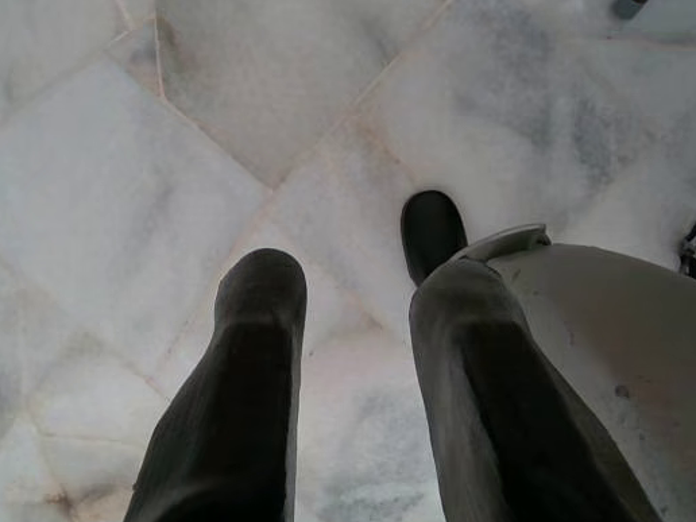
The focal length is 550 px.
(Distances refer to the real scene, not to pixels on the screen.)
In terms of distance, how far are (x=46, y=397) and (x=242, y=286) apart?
28.05 inches

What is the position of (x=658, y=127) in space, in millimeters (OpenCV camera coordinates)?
(332, -143, 607)

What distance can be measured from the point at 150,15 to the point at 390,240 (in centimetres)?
37.0

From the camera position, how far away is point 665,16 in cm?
58.9

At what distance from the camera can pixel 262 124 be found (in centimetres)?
61.9

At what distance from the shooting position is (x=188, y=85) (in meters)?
0.616

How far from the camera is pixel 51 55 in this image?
61.8 cm

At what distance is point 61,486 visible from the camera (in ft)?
2.287

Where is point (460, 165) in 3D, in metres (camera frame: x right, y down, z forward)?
(0.124, -0.107, 0.621)

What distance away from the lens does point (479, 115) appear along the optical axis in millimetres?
612

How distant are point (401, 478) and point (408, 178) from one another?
359 millimetres

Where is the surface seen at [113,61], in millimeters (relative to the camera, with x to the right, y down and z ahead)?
(-267, -228, 615)

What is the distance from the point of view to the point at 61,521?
0.706 metres

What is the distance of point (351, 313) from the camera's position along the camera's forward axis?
64.6 centimetres

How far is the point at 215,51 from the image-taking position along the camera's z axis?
0.610 metres

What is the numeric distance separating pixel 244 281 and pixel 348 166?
54.2 cm

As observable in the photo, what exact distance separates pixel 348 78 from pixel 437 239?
20.2 cm

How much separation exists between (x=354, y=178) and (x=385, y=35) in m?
0.157
